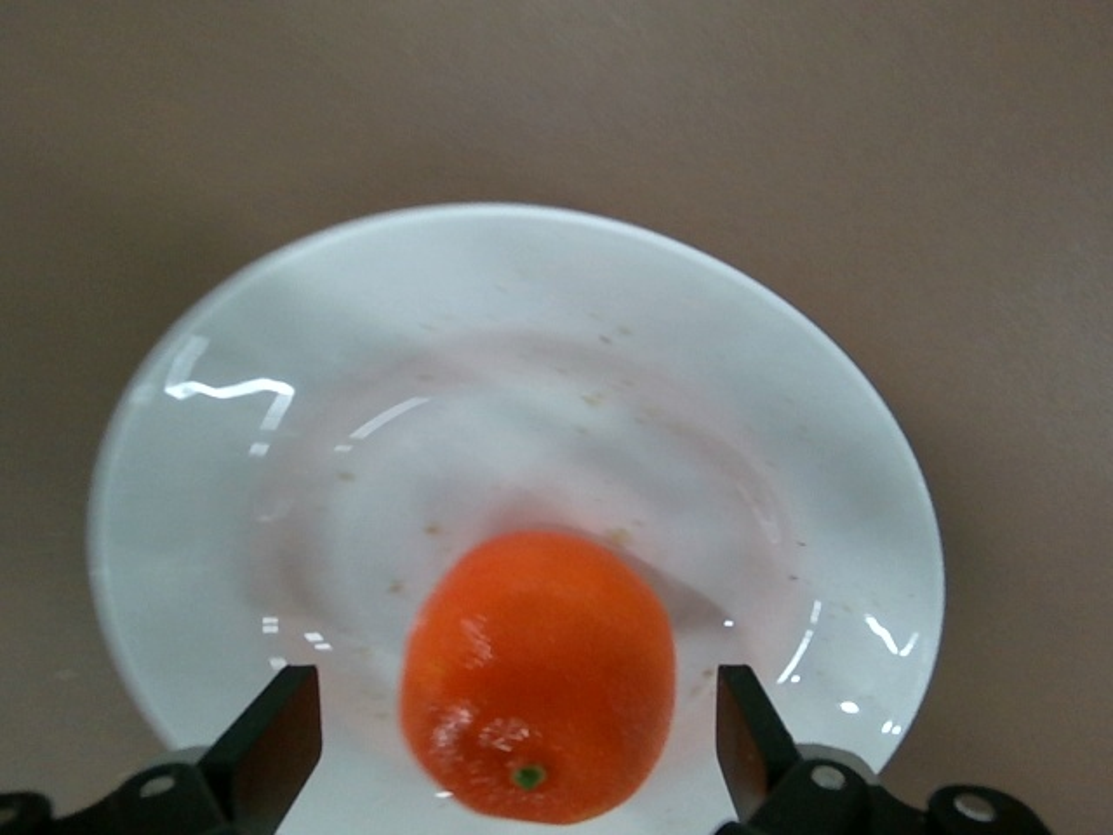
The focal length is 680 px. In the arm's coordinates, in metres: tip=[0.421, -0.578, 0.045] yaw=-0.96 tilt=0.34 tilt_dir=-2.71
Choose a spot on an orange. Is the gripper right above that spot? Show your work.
Orange: pixel (539, 677)
Spot straight below the gripper: (519, 679)
Error right in the image: about 0.005 m
Error up in the image: about 0.004 m
Image right, in the arm's axes = (cos(yaw), sin(yaw)) = (cos(-0.96), sin(-0.96)) = (0.574, -0.819)
Image up, in the arm's axes = (-sin(yaw), cos(yaw)) = (0.819, 0.574)
Move = error right * image right + error up * image up = 0.005 * (0.574, -0.819) + 0.004 * (0.819, 0.574) = (0.006, -0.002) m
New position = tip + move = (0.421, -0.578) + (0.006, -0.002) = (0.427, -0.580) m
Distance to move = sqrt(0.006^2 + (-0.002)^2) = 0.006 m
Lined up (within 0.02 m)? 0.006 < 0.02, so yes
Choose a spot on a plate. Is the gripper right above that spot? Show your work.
Plate: pixel (426, 381)
Spot straight below the gripper: (519, 679)
Error right in the image: about -0.027 m
Error up in the image: about 0.061 m
Image right, in the arm's axes = (cos(yaw), sin(yaw)) = (cos(-0.96), sin(-0.96)) = (0.574, -0.819)
Image up, in the arm's axes = (-sin(yaw), cos(yaw)) = (0.819, 0.574)
Move = error right * image right + error up * image up = -0.027 * (0.574, -0.819) + 0.061 * (0.819, 0.574) = (0.034, 0.057) m
New position = tip + move = (0.421, -0.578) + (0.034, 0.057) = (0.455, -0.521) m
Distance to move = sqrt(0.034^2 + 0.057^2) = 0.066 m
Lined up (within 0.02 m)? 0.066 >= 0.02, so no
